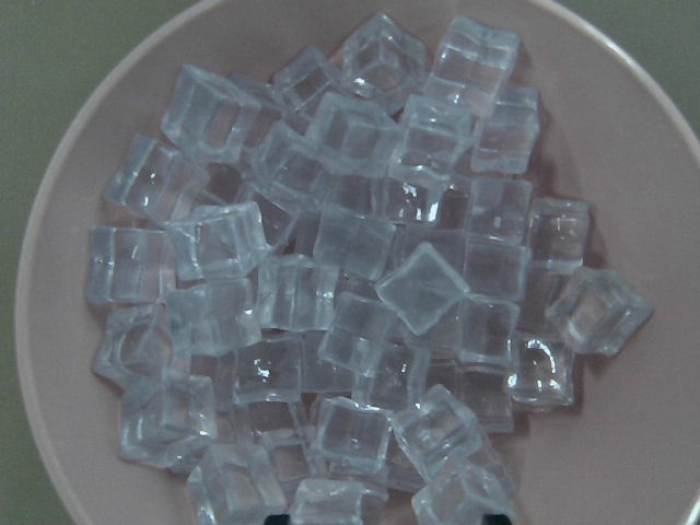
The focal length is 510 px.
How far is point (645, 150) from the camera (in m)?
0.154
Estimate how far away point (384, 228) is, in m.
0.174
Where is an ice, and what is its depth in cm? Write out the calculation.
Position in the image: (598, 311)
Opposite edges: (568, 345), (624, 279)
Apparent size = √((624 - 568)² + (345 - 279)²) = 87 px
Real size ≈ 2.9 cm
Depth = focal length · real size / apparent size = 510 · 2.9 / 87 = 17.0 cm
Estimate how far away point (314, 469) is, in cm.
17.1
